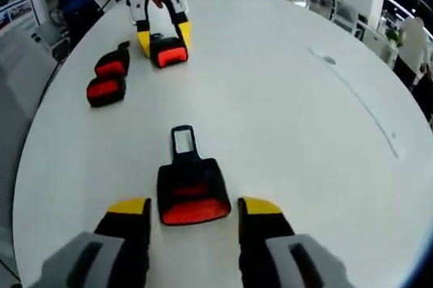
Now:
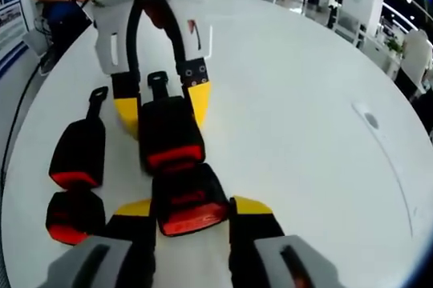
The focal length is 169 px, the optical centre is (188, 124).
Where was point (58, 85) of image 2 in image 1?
[88, 47]
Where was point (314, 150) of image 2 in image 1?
[263, 62]
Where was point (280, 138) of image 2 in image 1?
[237, 55]
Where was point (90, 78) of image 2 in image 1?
[115, 40]
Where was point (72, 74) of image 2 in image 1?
[99, 40]
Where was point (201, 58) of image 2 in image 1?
[183, 12]
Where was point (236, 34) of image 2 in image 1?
[221, 13]
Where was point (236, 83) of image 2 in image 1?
[213, 34]
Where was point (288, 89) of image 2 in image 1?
[250, 37]
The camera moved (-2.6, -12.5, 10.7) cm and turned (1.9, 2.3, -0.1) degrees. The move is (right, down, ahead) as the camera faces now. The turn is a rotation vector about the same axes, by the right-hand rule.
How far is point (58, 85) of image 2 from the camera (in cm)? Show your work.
Match in image 1: (88, 47)
Lens distortion: too large to triangulate
Estimated depth ≈ 26.6 cm
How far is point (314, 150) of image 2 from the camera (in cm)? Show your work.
Match in image 1: (263, 62)
Lens distortion: too large to triangulate
Estimated depth ≈ 14.8 cm
